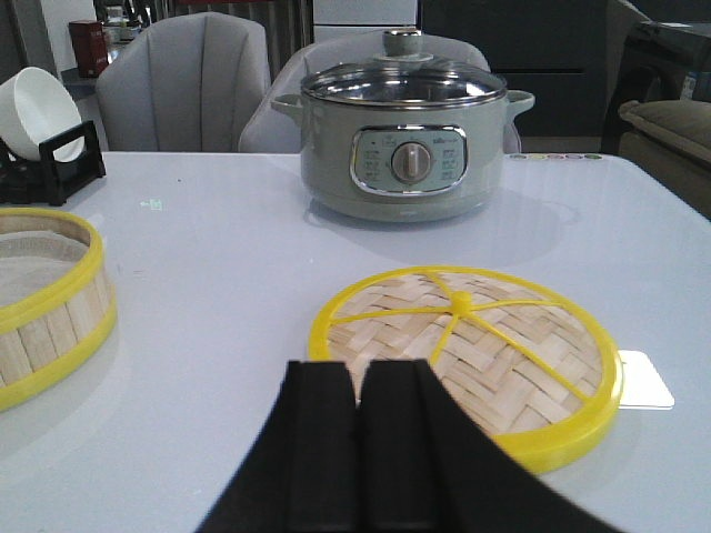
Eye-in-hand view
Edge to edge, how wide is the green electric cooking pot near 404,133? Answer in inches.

10.0 inches

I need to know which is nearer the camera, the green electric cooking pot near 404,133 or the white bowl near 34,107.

the green electric cooking pot

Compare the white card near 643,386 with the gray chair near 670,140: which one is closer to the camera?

the white card

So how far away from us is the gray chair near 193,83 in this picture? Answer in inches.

60.0 inches

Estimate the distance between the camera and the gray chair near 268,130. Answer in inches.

37.6 inches

